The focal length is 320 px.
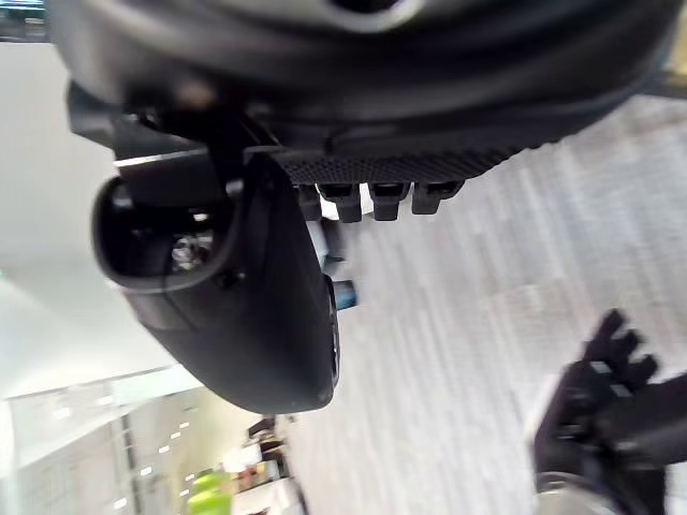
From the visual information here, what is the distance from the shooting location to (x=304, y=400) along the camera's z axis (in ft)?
0.290

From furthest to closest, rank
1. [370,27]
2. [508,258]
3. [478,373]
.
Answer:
[478,373]
[508,258]
[370,27]

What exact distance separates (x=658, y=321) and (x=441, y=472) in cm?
108.9

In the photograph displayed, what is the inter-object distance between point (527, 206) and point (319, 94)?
35.26 inches

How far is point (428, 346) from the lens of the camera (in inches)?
51.20

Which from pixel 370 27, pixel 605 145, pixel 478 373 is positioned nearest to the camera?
pixel 370 27

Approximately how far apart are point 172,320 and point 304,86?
0.140 ft

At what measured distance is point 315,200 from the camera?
0.120 meters

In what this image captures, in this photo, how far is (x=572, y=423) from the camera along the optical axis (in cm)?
19.6

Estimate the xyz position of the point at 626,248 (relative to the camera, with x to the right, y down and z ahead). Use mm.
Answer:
(538, -25, 628)

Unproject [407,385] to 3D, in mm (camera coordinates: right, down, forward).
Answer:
(269, 583, 1515)

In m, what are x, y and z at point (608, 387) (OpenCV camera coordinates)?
(0.169, 0.083, 0.211)

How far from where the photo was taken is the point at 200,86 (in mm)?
42

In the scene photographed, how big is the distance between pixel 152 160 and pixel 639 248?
0.803 metres

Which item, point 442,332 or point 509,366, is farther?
point 442,332

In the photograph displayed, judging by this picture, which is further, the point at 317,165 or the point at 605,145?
the point at 605,145

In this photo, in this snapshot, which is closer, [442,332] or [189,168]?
[189,168]

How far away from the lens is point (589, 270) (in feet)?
2.282

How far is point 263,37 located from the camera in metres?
0.037

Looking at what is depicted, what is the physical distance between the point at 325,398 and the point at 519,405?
1.025 m

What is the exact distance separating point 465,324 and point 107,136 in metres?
1.142

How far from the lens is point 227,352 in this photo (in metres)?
0.064

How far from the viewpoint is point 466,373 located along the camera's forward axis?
3.655ft
